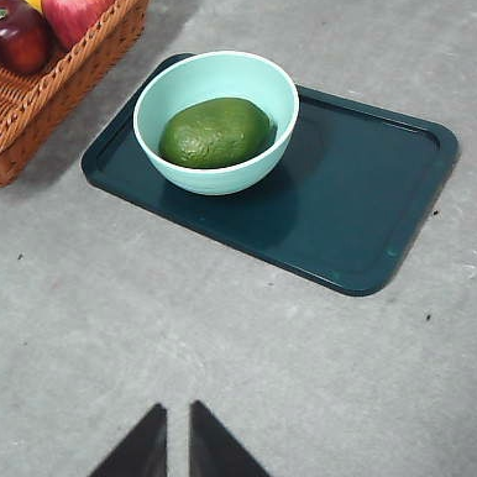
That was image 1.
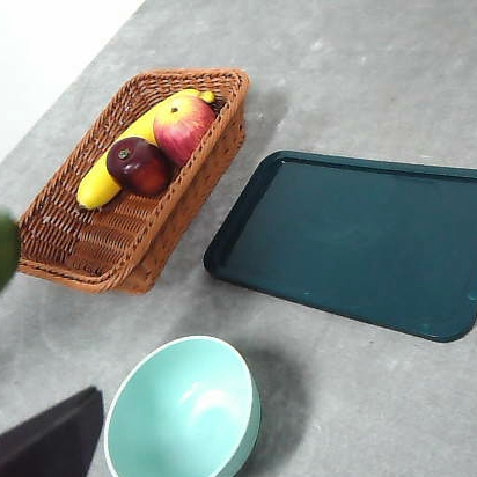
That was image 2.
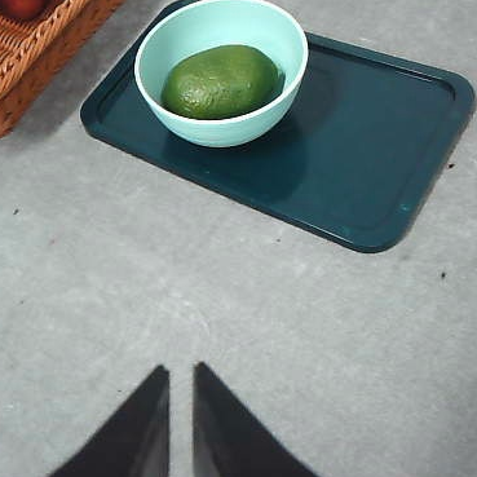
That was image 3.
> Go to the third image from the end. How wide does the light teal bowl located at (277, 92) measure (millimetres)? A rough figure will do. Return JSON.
{"answer_mm": 117}
